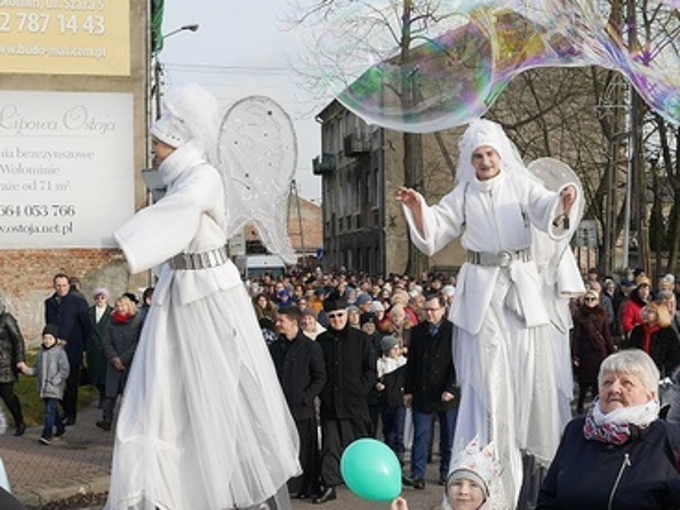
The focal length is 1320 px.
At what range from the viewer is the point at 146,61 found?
85.7ft

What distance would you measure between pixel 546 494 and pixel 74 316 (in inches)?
476

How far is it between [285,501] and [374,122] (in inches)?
139

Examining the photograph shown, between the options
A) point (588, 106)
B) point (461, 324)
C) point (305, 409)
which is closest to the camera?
point (461, 324)

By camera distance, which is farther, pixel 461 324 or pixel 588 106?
pixel 588 106

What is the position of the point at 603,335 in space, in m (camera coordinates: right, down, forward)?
(3.27, 1.00, 16.26)

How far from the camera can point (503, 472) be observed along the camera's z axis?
7.67 meters

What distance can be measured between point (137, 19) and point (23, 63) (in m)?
2.32

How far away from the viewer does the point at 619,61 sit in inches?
364

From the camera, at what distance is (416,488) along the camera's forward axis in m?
12.0

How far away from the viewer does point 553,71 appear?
3456 centimetres

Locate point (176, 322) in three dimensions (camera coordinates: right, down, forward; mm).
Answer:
(-823, 342, 6742)

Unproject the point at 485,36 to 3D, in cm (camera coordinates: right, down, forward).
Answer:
(109, -164, 991)

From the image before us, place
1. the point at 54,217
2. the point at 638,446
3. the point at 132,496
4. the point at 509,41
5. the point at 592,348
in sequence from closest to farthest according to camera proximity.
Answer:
the point at 638,446, the point at 132,496, the point at 509,41, the point at 592,348, the point at 54,217

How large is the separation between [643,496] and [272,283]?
91.1ft

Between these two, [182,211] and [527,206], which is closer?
[182,211]

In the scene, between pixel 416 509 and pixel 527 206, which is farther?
pixel 416 509

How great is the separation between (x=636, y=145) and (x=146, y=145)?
1084cm

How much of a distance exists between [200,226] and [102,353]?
380 inches

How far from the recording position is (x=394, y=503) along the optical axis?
15.9 ft

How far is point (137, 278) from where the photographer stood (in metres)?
27.1

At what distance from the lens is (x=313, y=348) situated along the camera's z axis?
11.6 m

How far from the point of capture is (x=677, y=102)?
350 inches
